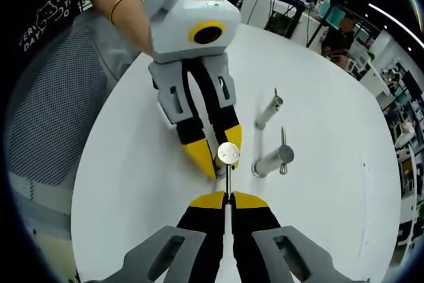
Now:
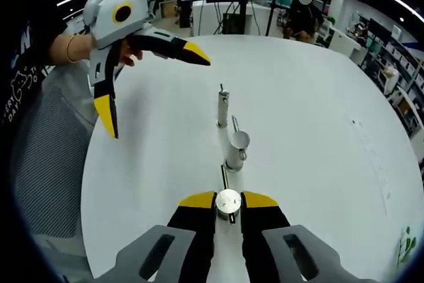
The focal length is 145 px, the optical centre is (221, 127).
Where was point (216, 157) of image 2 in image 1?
[245, 157]
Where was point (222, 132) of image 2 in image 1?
[257, 134]
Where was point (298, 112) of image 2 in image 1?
[324, 139]
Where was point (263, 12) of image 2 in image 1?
[312, 24]
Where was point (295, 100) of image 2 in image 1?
[324, 127]
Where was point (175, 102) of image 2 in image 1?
hidden
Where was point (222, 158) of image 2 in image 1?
[251, 160]
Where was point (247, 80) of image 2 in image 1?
[290, 90]
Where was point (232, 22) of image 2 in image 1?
[279, 22]
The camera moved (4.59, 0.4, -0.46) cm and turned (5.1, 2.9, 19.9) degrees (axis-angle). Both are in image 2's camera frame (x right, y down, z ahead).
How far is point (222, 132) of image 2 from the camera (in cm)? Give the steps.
Same point in image 1: (257, 134)
Lens distortion: small
Corrected for the turn = (257, 134) rotated by (-5.1, -2.9, -19.9) degrees = (252, 135)
Shift in x = 252 - 222 = 30 px
Pixels from centre = 252 - 221 = 31 px
Depth = (focal length · move right - pixels from centre · move ahead) / shift = (145 · 4.59 - 31 · (-0.46)) / 30 = (665.55 - (-14.26)) / 30 = 679.81 / 30 = 22.7 cm
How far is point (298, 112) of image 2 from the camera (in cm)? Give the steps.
Same point in image 1: (324, 139)
Lens distortion: too large to triangulate
Depth by eye ≈ 25.1 cm
